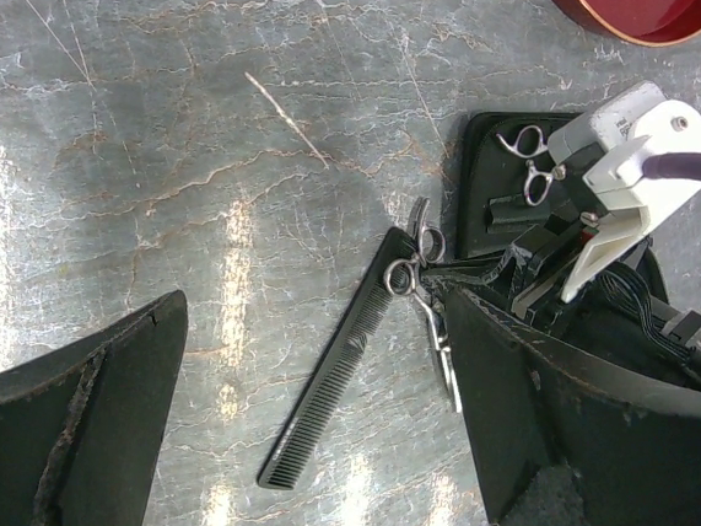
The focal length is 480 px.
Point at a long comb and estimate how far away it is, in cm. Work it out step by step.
Pixel: (327, 386)
Opposite edges: (272, 488), (406, 233)
Span in the image = sqrt((406 - 272)**2 + (488 - 233)**2) = 288 px
Physical span ~ 18.4 cm
Depth = focal length * physical span / span in the image = 480 * 18.4 / 288 = 30.7 cm
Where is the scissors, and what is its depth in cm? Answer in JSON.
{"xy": [403, 273], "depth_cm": 31.7}
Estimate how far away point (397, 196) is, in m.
0.305
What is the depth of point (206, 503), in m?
0.287
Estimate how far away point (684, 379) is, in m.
0.184
